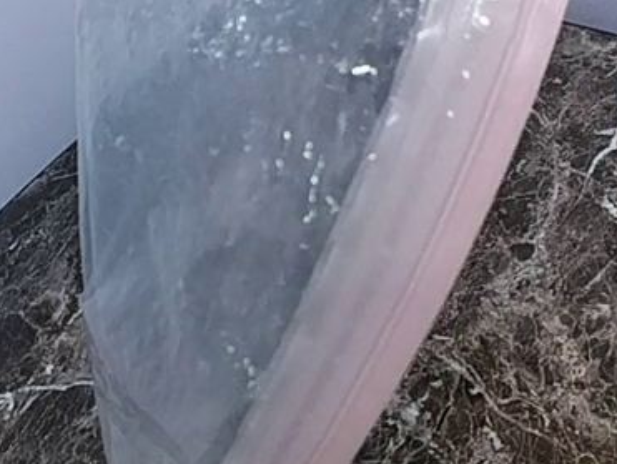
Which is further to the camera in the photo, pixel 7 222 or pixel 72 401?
pixel 7 222

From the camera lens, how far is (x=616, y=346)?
0.302 metres

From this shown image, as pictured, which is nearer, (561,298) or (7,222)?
(561,298)

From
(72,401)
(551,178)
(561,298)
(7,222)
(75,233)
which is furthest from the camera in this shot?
(7,222)

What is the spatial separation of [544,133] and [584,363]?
0.649 feet

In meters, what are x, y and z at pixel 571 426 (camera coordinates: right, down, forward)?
(0.147, 0.104, 0.281)

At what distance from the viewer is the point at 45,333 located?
41.0cm

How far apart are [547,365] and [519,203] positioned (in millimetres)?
126

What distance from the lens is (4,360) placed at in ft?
1.313

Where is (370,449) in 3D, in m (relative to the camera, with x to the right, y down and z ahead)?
(0.037, 0.120, 0.301)

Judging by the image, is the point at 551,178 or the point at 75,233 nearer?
the point at 551,178

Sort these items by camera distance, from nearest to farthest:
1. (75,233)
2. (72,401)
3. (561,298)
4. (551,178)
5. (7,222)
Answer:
(561,298), (72,401), (551,178), (75,233), (7,222)

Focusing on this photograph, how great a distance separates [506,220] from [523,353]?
0.335 feet

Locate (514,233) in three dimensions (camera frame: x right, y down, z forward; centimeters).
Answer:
(14.1, 0.1, 37.5)

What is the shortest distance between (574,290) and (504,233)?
0.211 ft

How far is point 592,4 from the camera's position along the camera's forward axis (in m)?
0.547

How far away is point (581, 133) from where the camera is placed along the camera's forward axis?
418mm

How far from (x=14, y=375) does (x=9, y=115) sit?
29.8cm

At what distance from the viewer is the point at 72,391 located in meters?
0.367

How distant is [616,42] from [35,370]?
1.941 ft

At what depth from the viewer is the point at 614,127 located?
1.359 ft

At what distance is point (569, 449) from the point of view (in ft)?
0.893

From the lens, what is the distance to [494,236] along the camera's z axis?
14.78 inches
